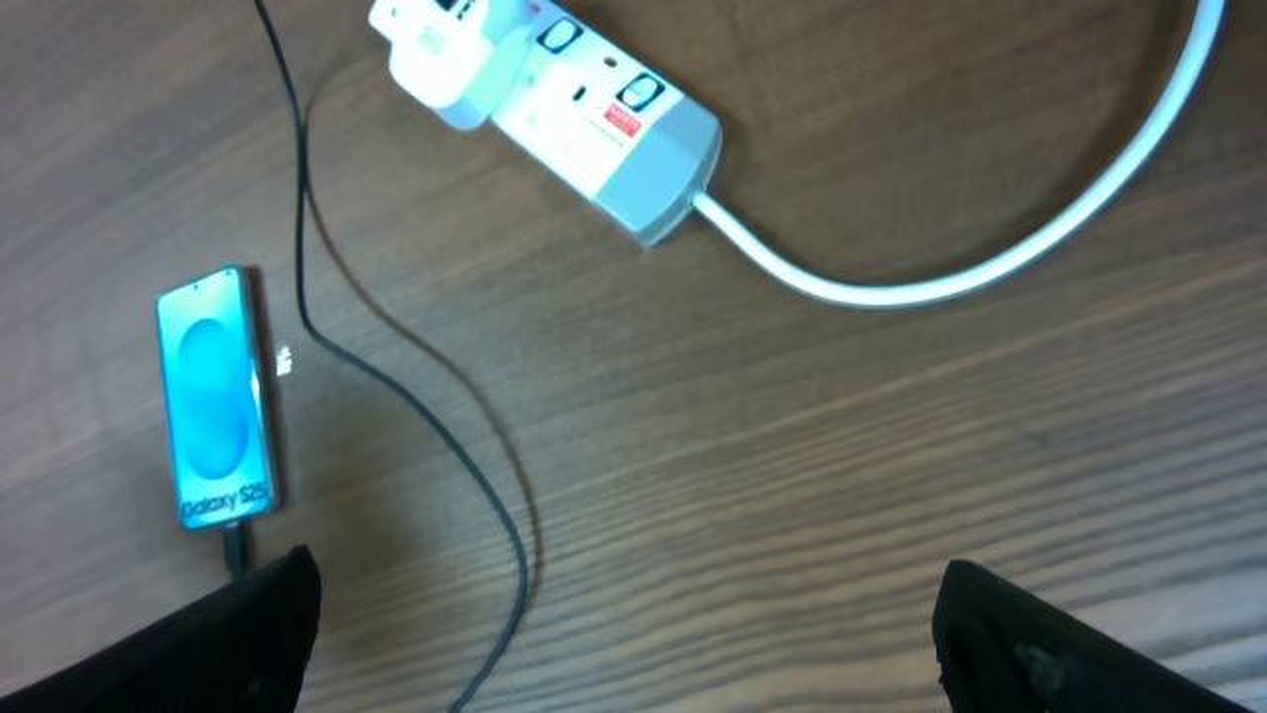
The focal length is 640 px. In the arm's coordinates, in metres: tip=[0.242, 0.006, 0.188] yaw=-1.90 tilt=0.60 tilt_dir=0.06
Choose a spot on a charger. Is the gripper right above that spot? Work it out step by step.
Charger: at (499, 60)
Spot straight below the gripper: (741, 485)
Offset right in the image ~ -0.104 m
Offset up in the image ~ 0.193 m
Image right, in the arm's axes = (cos(yaw), sin(yaw)) = (cos(-1.90), sin(-1.90)) = (-0.323, -0.946)
Image up, in the arm's axes = (-sin(yaw), cos(yaw)) = (0.946, -0.323)
Move = offset right * image right + offset up * image up = -0.104 * (-0.323, -0.946) + 0.193 * (0.946, -0.323) = (0.216, 0.036) m
Goal = tip + move = (0.242, 0.006) + (0.216, 0.036) = (0.458, 0.042) m
Distance to move = sqrt(0.216**2 + 0.036**2) = 0.219 m
Lined up (within 0.02 m)? 0.219 >= 0.02, so no
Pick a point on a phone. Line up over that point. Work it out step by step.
Phone: at (218, 379)
Spot straight below the gripper: (741, 485)
Offset right in the image ~ -0.295 m
Offset up in the image ~ 0.051 m
Image right, in the arm's axes = (cos(yaw), sin(yaw)) = (cos(-1.90), sin(-1.90)) = (-0.323, -0.946)
Image up, in the arm's axes = (-sin(yaw), cos(yaw)) = (0.946, -0.323)
Move = offset right * image right + offset up * image up = -0.295 * (-0.323, -0.946) + 0.051 * (0.946, -0.323) = (0.144, 0.263) m
Goal = tip + move = (0.242, 0.006) + (0.144, 0.263) = (0.386, 0.269) m
Distance to move = sqrt(0.144**2 + 0.263**2) = 0.300 m
Already lined up (within 0.02 m)? 0.300 >= 0.02, so no
